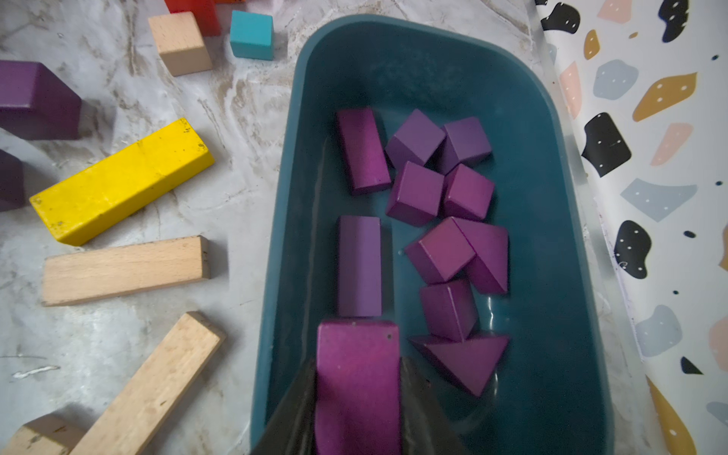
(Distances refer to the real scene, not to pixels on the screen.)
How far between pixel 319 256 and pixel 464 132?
0.442 feet

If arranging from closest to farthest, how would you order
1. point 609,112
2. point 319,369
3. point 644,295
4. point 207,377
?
point 319,369, point 207,377, point 644,295, point 609,112

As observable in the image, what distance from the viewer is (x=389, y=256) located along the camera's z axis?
0.184 m

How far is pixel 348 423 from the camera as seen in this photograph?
0.080m

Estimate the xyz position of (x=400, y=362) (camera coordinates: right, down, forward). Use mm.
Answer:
(15, 45, 90)

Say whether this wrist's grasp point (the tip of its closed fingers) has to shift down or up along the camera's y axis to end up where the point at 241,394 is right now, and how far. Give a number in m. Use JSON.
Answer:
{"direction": "down", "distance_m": 0.041}

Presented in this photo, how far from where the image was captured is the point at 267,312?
0.336 ft

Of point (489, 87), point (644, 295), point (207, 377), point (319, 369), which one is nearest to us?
point (319, 369)

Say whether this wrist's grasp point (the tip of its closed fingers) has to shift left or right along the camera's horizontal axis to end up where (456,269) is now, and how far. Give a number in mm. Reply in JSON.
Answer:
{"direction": "right", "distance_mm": 60}

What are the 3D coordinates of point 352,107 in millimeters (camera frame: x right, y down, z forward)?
(-5, -87, 200)

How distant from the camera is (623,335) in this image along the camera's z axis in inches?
9.15

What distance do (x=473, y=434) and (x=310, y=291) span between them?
0.433ft

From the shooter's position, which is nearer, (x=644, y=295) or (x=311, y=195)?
(x=311, y=195)

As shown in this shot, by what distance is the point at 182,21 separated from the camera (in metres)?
0.178

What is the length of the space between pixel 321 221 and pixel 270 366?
0.098 metres

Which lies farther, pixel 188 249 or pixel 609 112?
pixel 609 112

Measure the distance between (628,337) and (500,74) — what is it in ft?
0.822

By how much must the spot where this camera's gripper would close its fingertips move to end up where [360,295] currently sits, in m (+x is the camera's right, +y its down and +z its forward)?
(0.001, -0.011, 0.062)

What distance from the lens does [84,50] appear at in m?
0.179

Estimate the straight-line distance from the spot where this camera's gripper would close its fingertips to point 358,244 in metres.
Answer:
0.080

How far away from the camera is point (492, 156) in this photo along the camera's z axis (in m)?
0.199

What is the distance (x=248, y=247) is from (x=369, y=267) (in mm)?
81

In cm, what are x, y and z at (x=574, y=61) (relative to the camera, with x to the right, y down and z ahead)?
(24.0, -17.0, 28.3)

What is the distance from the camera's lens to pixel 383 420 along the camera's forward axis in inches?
3.22

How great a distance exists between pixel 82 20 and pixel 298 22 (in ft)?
0.508

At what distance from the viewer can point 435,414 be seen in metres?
0.067
